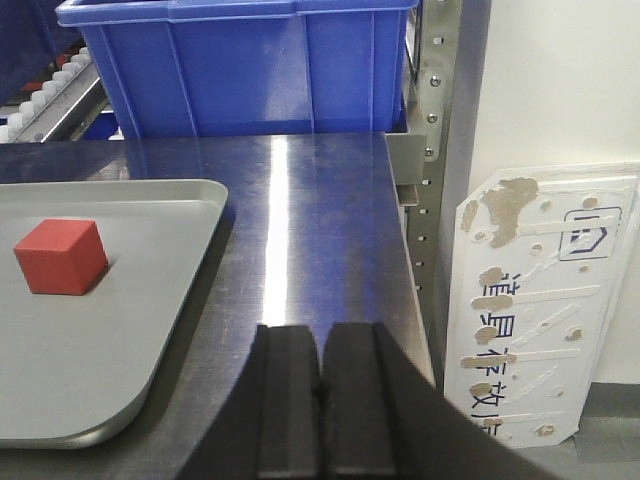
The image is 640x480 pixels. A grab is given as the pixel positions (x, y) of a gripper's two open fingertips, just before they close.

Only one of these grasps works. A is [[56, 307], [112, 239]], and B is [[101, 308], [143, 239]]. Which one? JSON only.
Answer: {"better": "A", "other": "misses"}

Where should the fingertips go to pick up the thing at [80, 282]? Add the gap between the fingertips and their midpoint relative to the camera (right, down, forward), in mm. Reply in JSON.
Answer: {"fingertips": [[12, 276], [130, 263]], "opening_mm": 76, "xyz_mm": [-165, 31, 330]}

